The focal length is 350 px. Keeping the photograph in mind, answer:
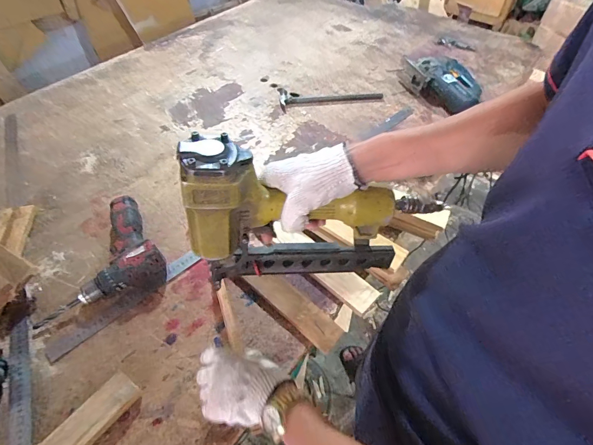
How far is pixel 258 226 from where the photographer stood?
17.15 inches

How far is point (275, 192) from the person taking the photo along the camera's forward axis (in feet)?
1.37

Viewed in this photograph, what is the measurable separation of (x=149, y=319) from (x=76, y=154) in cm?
50.7

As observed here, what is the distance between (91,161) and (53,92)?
378 mm

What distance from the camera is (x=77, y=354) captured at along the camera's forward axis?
1.859ft

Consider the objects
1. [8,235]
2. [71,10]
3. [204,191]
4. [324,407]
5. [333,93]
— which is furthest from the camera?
[71,10]

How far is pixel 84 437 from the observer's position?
47.0 centimetres

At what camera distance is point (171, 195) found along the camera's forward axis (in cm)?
79.0

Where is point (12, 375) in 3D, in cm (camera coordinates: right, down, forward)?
(-43.9, 23.7, 54.4)

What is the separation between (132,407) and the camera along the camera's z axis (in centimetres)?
51.6

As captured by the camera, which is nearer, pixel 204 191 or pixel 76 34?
pixel 204 191

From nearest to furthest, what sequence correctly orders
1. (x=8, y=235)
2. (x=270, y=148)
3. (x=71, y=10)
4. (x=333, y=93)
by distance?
(x=8, y=235) → (x=270, y=148) → (x=333, y=93) → (x=71, y=10)

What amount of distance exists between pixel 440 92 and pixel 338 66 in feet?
1.04

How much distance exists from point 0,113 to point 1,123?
36mm

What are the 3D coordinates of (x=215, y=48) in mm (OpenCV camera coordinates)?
(-273, -583, 1178)

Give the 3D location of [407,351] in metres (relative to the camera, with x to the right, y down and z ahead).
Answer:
(0.109, 0.127, 0.345)

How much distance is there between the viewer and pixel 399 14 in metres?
1.27

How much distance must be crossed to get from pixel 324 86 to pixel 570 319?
95.9 cm

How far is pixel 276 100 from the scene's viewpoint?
99.0 centimetres

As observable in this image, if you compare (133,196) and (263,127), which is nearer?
(133,196)

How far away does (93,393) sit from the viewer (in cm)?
52.1

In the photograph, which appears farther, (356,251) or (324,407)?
(324,407)

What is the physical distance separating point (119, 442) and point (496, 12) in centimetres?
274.8
